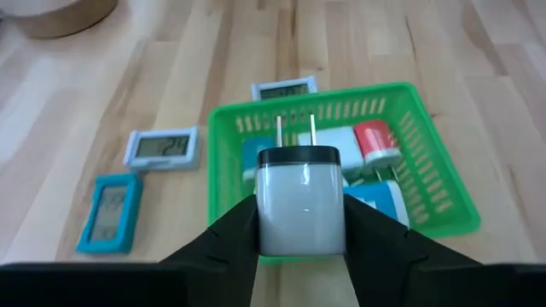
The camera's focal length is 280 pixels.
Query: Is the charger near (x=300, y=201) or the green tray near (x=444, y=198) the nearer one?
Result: The charger
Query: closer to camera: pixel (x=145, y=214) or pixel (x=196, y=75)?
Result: Pixel (x=145, y=214)
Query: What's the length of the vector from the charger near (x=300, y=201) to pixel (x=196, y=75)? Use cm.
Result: 25.3 cm
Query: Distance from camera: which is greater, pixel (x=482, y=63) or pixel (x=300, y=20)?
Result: Pixel (x=300, y=20)
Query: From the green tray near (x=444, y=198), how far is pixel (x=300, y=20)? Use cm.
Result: 26.3 cm
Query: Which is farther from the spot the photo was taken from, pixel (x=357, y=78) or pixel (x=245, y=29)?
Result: Pixel (x=245, y=29)
